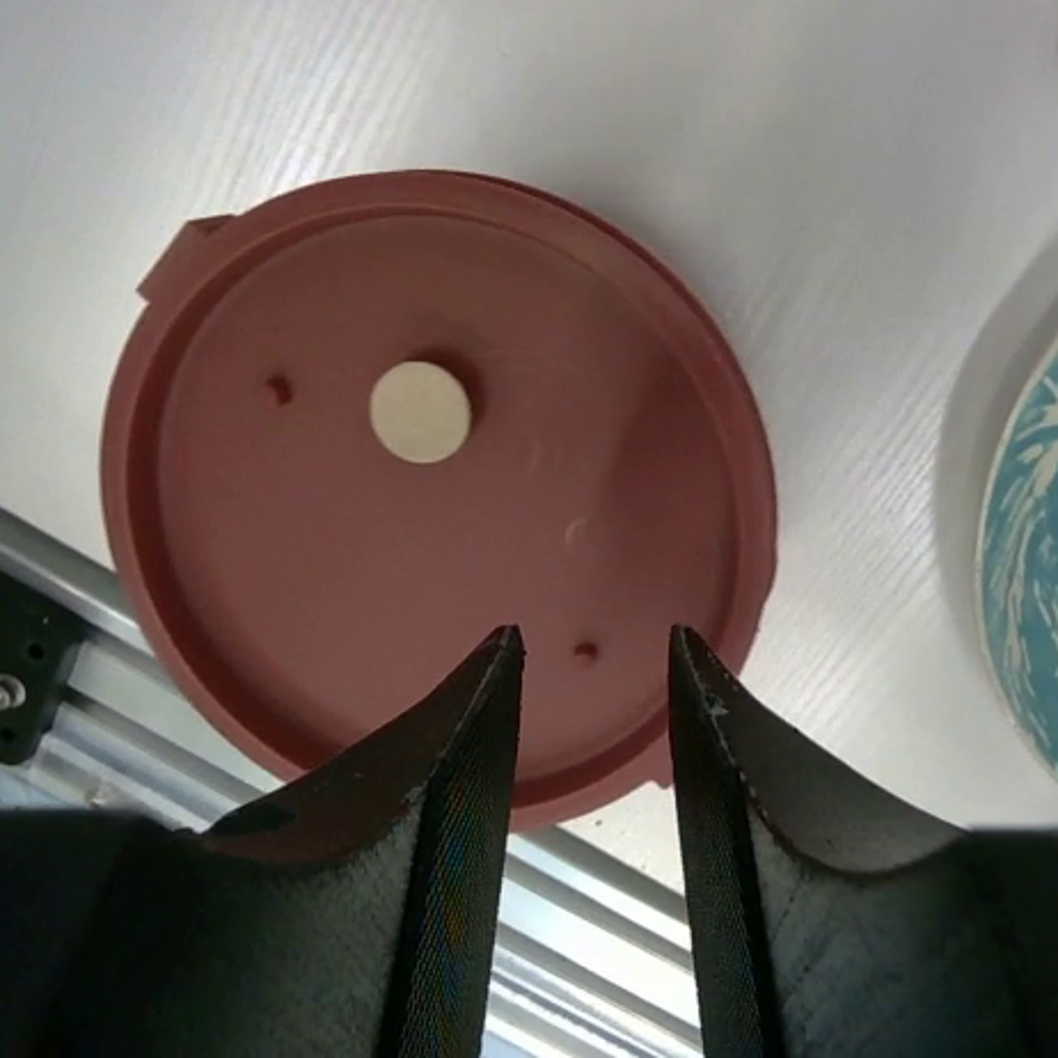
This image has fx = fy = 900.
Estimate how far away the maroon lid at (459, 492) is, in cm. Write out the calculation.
Actual span ≈ 14.2 cm
Opposite edges: (108, 411), (773, 565)
Span in the image = √((773 − 108)² + (565 − 411)²) = 683 px
Distance = focal length × actual span ÷ span in the image = 900 × 14.2 ÷ 683 = 18.7 cm
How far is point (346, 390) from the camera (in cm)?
18.8
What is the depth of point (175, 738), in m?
0.336
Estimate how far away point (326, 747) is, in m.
0.214
